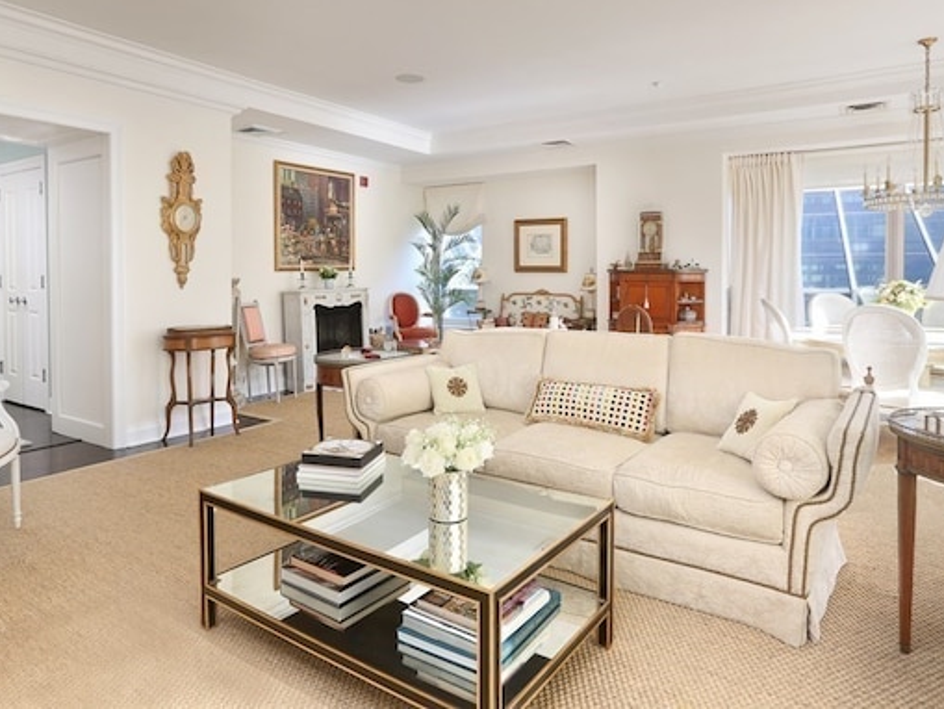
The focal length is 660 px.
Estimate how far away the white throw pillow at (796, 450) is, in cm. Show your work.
Edges: (803, 401), (803, 501)
True size ~ 34.0 cm
Size in pixels = 501 - 401 = 100 px
Distance = focal length * true size / size in pixels = 660 * 34.0 / 100 = 224.4 cm
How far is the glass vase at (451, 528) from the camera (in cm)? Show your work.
Edges: (449, 471), (448, 574)
True size ~ 31.9 cm
Size in pixels = sqrt((449 - 448)**2 + (574 - 471)**2) = 103 px
Distance = focal length * true size / size in pixels = 660 * 31.9 / 103 = 204.4 cm
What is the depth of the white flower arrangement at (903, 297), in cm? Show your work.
Edges: (878, 287), (926, 304)
True size ~ 38.6 cm
Size in pixels = sqrt((926 - 878)**2 + (304 - 287)**2) = 51 px
Distance = focal length * true size / size in pixels = 660 * 38.6 / 51 = 499.5 cm
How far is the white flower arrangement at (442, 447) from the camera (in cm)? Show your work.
Edges: (401, 453), (494, 439)
True size ~ 28.3 cm
Size in pixels = sqrt((494 - 401)**2 + (453 - 439)**2) = 94 px
Distance = focal length * true size / size in pixels = 660 * 28.3 / 94 = 198.7 cm
